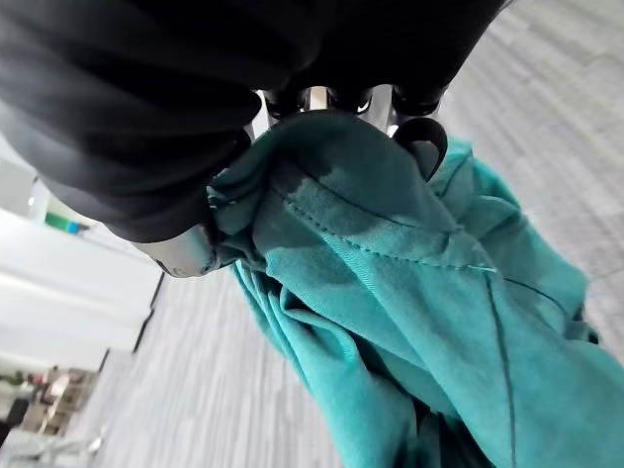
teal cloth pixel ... (x=411, y=295)
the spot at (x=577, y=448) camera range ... 6.8 cm.
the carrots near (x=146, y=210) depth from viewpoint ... No carrots in view.
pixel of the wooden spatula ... Not found.
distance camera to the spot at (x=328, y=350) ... 8.8 cm.
